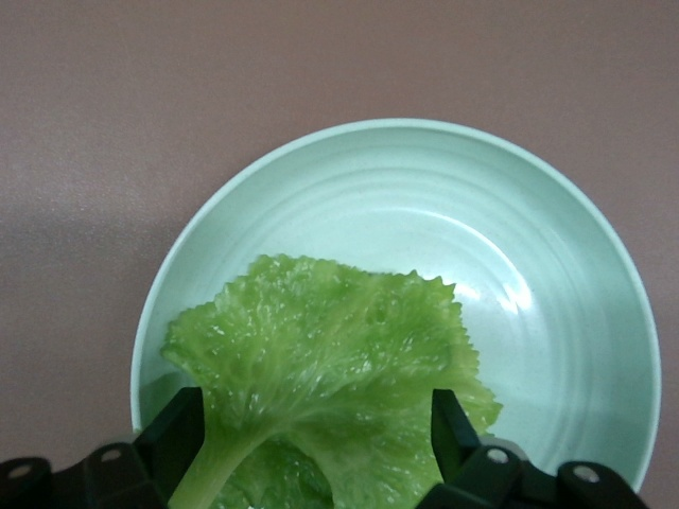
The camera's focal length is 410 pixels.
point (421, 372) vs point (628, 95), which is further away Point (628, 95).
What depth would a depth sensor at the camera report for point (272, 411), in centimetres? 15.0 centimeters.
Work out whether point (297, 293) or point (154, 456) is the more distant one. Point (297, 293).
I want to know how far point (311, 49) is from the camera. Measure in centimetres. 17.7 centimeters.
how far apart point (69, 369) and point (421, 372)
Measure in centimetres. 14.5 centimeters.
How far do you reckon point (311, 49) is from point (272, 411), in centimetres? 15.0 centimeters.
